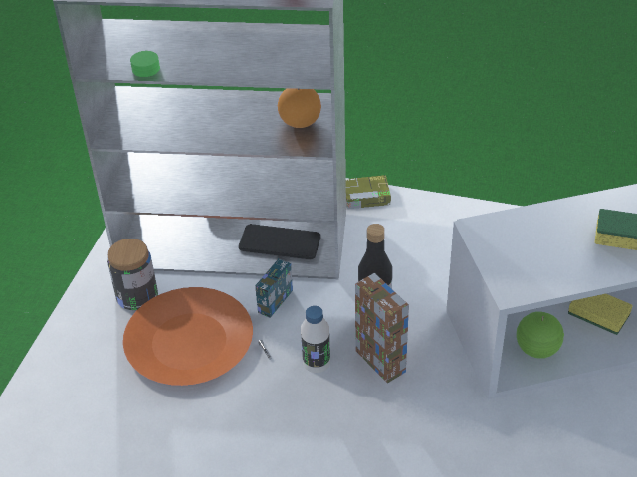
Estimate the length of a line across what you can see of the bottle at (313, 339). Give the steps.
True size ≈ 4.7 cm
Edges: (301, 339), (328, 339)
Size in the image = 328 − 301 = 27 px
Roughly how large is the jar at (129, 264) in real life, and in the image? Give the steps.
True size ≈ 12.9 cm
Edges: (124, 240), (140, 306)
Size in the image = √((140 − 124)² + (306 − 240)²) = 68 px
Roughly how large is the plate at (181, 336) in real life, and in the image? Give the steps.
True size ≈ 23.1 cm
Edges: (123, 336), (252, 336)
Size in the image = 252 − 123 = 129 px
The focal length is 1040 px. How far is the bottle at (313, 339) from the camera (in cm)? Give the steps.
Distance from the camera = focal length × true size / size in the image = 1040 × 4.7 / 27 = 181.0 cm
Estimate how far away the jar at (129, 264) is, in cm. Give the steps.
Distance from the camera = focal length × true size / size in the image = 1040 × 12.9 / 68 = 197.3 cm
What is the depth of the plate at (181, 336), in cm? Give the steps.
Distance from the camera = focal length × true size / size in the image = 1040 × 23.1 / 129 = 186.2 cm
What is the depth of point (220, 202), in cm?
192.9
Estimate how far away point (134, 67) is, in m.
1.71
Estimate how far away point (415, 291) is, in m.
1.96
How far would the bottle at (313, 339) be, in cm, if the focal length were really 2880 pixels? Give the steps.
Distance from the camera = focal length × true size / size in the image = 2880 × 4.7 / 27 = 501.3 cm
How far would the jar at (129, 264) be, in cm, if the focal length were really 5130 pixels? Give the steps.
Distance from the camera = focal length × true size / size in the image = 5130 × 12.9 / 68 = 973.2 cm
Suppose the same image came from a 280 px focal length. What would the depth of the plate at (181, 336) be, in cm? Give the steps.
Distance from the camera = focal length × true size / size in the image = 280 × 23.1 / 129 = 50.1 cm
